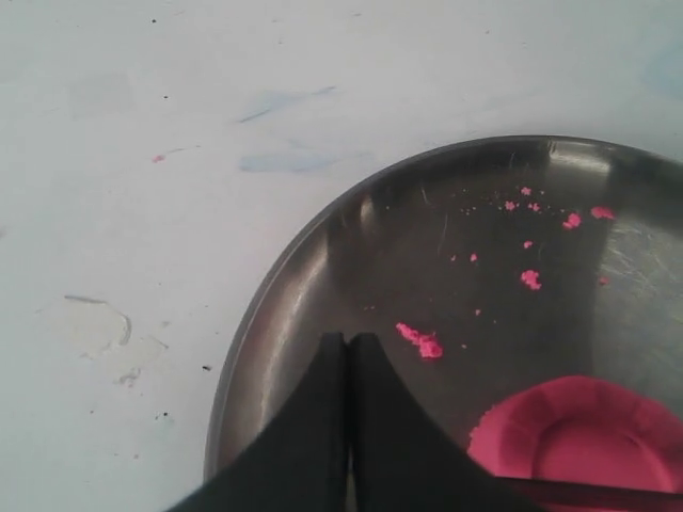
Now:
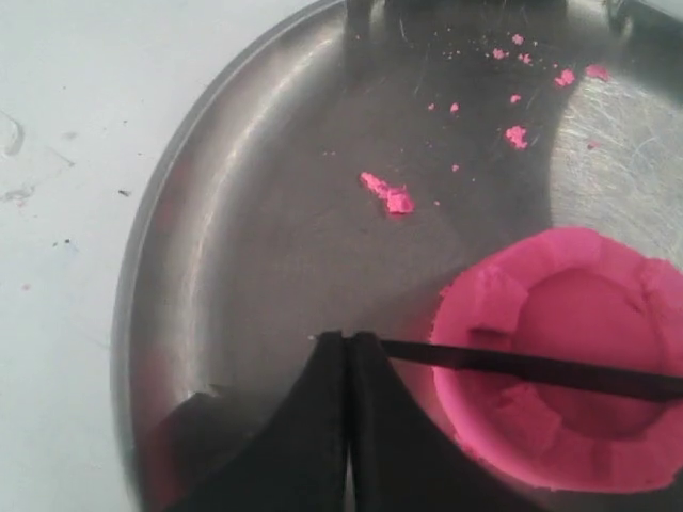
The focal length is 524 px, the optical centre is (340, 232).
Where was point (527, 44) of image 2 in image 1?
[535, 194]
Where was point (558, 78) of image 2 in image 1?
[566, 222]
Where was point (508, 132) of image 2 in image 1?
[523, 276]
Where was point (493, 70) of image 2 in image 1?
[506, 221]
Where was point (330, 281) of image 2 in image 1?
hidden
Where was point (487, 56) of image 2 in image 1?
[500, 208]
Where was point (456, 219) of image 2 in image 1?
[484, 362]
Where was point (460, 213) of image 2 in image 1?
[487, 356]
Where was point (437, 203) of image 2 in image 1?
[463, 346]
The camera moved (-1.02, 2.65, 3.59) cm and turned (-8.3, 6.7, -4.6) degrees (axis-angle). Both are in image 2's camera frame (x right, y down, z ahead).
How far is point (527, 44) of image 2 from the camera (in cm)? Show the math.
Same point in image 1: (535, 194)
Lens distortion: small
With the camera's turn undone = (535, 194) rotated by (8.3, -6.7, 4.6) degrees = (476, 132)
Shift in y = 132 - 44 = 88 px
Pixels from centre = 132 - 232 = -100 px
Depth = (focal length * move down - pixels from centre * move ahead) / shift = (524 * 2.65 - (-100) * 3.59) / 88 = (1388.6 - (-359)) / 88 = 1747.6 / 88 = 19.9 cm
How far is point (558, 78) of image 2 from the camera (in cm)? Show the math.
Same point in image 1: (566, 222)
Lens distortion: small
With the camera's turn undone = (566, 222) rotated by (8.3, -6.7, 4.6) degrees = (502, 163)
Shift in y = 163 - 78 = 85 px
Pixels from centre = 163 - 232 = -69 px
Depth = (focal length * move down - pixels from centre * move ahead) / shift = (524 * 2.65 - (-69) * 3.59) / 85 = (1388.6 - (-247.71)) / 85 = 1636.31 / 85 = 19.3 cm
